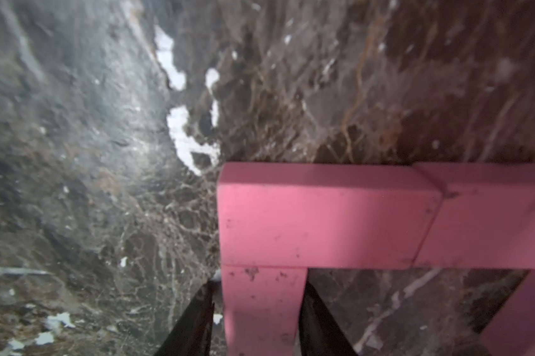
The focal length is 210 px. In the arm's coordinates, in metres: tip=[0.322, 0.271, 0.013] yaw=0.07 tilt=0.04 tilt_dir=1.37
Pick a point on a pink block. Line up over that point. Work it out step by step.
Pink block: at (265, 304)
Going straight down, the gripper lands at: (255, 293)
Offset right in the picture ≈ 0.004 m
Offset up in the picture ≈ 0.012 m, ignoring height (the point only appears below the landing spot because of the viewpoint)
Picture right, in the arm's axes = (cos(yaw), sin(yaw)) = (cos(0.07), sin(0.07)) = (0.998, 0.070)
Picture up, in the arm's axes = (-sin(yaw), cos(yaw)) = (-0.070, 0.998)
Move = offset right × picture right + offset up × picture up = 0.004 × (0.998, 0.070) + 0.012 × (-0.070, 0.998) = (0.003, 0.012) m
Goal = tip + move = (0.322, 0.271) + (0.003, 0.012) = (0.325, 0.283) m
Distance to move = √(0.003² + 0.012²) = 0.012 m
Lined up before moving (within 0.02 m)? 0.012 < 0.02, so yes
